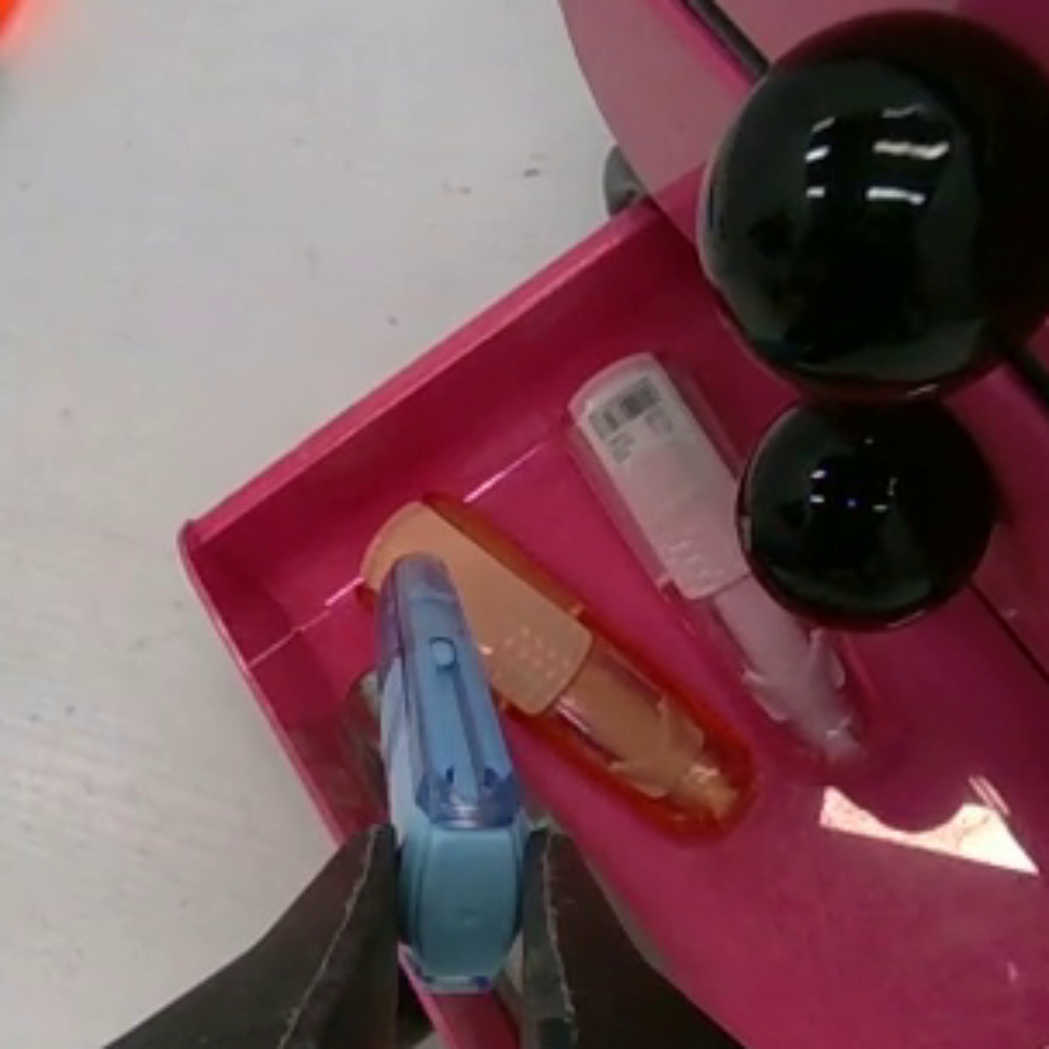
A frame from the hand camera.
> More than 3.2 centimetres wide: is that true of the blue pen at pixel 448,752?
[A] No
[B] Yes
[A] No
> Depth of the orange pen at pixel 572,701 from the viewer?
[A] 24 centimetres
[B] 11 centimetres
[C] 2 centimetres
[D] 5 centimetres
[A] 24 centimetres
> the depth at the blue pen at pixel 448,752?
[A] 30 centimetres
[B] 123 centimetres
[C] 61 centimetres
[D] 15 centimetres
[D] 15 centimetres
